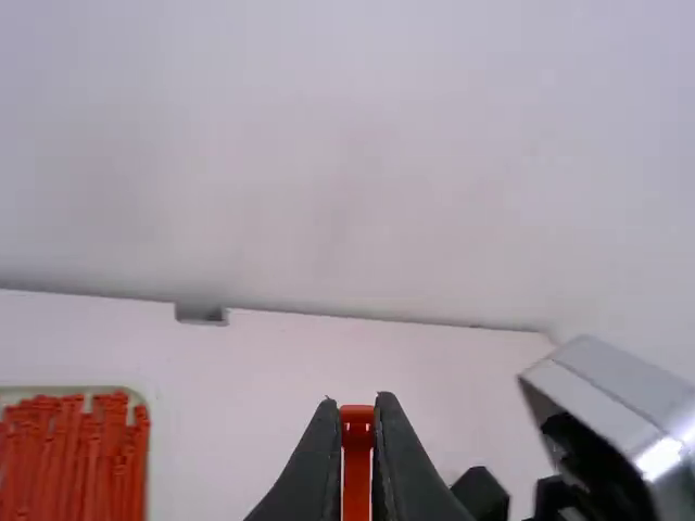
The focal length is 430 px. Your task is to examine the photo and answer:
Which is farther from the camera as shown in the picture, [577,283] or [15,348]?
[577,283]

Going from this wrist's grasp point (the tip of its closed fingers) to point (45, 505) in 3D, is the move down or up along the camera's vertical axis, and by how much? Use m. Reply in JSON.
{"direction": "down", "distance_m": 0.151}

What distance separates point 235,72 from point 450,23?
8.95 inches

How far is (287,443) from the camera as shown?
0.476m

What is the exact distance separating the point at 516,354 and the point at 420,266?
343 mm

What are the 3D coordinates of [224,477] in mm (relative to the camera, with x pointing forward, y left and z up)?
(415, 131, -210)

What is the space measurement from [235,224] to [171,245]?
0.077 m

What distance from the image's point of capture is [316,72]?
41.3cm

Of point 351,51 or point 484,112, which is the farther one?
point 484,112

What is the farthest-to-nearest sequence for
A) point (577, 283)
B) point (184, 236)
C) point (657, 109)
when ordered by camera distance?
point (577, 283) > point (657, 109) > point (184, 236)

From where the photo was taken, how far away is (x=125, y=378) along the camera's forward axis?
43.4 cm

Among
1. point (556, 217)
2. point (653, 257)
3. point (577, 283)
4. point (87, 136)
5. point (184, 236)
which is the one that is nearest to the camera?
point (87, 136)

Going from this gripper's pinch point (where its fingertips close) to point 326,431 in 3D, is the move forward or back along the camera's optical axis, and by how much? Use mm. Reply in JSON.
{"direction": "back", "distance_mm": 21}

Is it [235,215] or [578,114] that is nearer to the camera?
[235,215]

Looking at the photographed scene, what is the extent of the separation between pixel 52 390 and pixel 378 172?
40.9 centimetres

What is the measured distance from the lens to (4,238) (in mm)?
417

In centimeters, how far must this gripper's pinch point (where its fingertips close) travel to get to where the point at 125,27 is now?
37.5

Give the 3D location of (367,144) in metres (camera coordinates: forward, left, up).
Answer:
(0.495, -0.012, 0.140)

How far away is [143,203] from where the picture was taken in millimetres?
442

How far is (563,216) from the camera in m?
0.737

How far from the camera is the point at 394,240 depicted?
626mm

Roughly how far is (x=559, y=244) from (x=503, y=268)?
120 millimetres

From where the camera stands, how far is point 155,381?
449mm

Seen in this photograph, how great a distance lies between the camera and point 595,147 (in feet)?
2.096

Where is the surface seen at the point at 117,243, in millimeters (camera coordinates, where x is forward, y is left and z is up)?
(464, 264, 23)

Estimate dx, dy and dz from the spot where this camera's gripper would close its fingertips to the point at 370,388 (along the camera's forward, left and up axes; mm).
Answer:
(506, -19, -140)

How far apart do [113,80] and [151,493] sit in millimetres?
360
